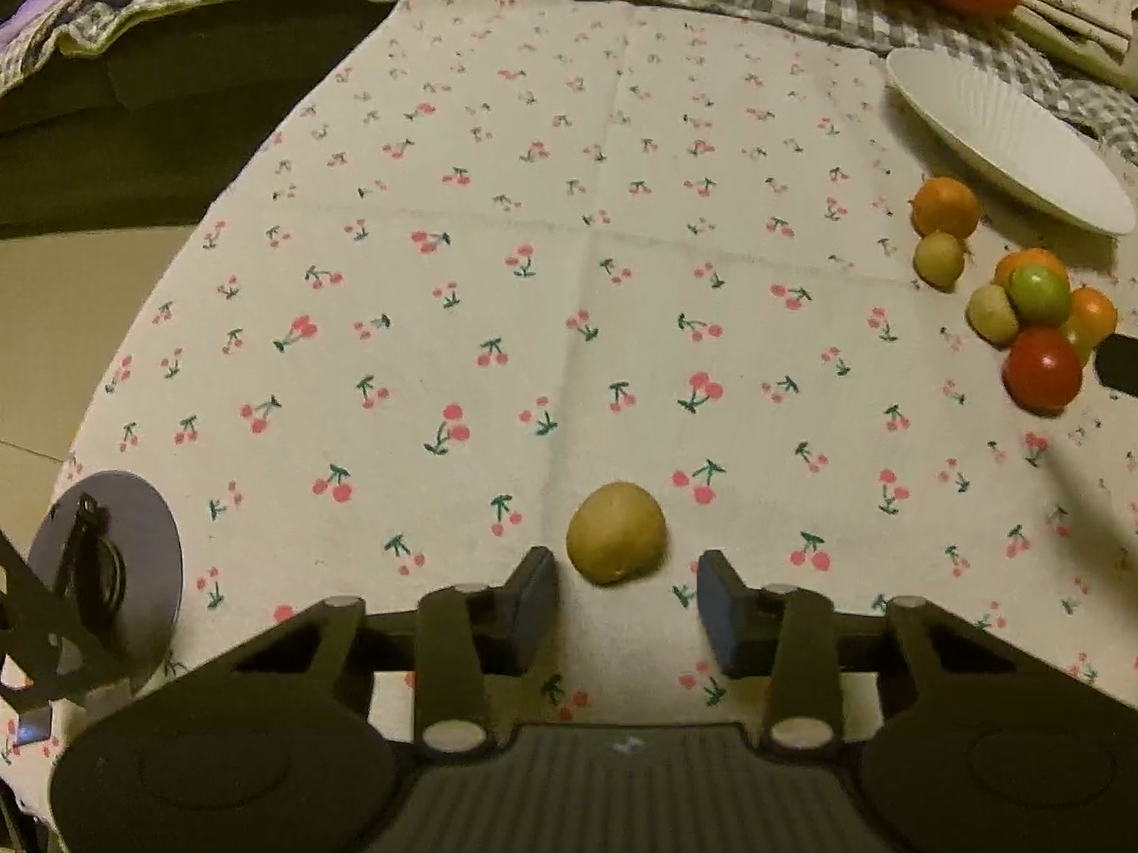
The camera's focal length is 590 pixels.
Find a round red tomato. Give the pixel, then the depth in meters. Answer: column 1042, row 368, 0.209 m
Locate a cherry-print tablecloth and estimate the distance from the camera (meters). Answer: column 477, row 247, 0.227 m
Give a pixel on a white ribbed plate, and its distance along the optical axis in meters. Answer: column 1009, row 128, 0.356 m
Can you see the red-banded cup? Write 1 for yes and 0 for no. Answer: 0
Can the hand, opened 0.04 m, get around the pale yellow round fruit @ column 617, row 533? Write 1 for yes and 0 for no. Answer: 1
